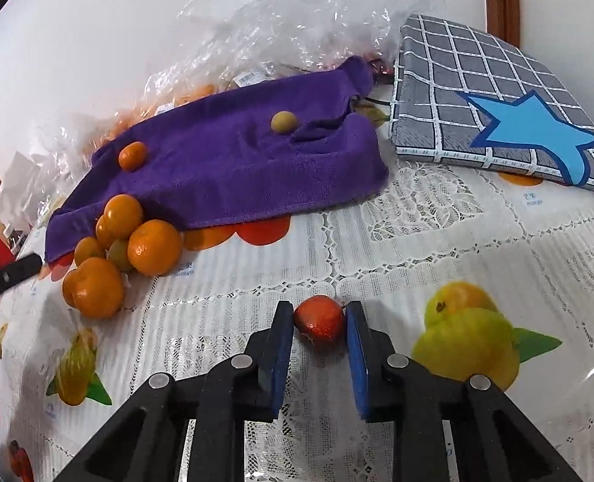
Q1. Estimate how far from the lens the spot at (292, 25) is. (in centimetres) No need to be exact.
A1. approx. 31 cm

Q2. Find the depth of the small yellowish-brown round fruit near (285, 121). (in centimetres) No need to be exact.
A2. approx. 24 cm

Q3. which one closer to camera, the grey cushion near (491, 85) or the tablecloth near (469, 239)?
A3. the tablecloth

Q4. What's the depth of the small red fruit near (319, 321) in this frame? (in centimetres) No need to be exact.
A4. approx. 11 cm

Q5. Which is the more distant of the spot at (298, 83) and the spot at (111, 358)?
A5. the spot at (298, 83)

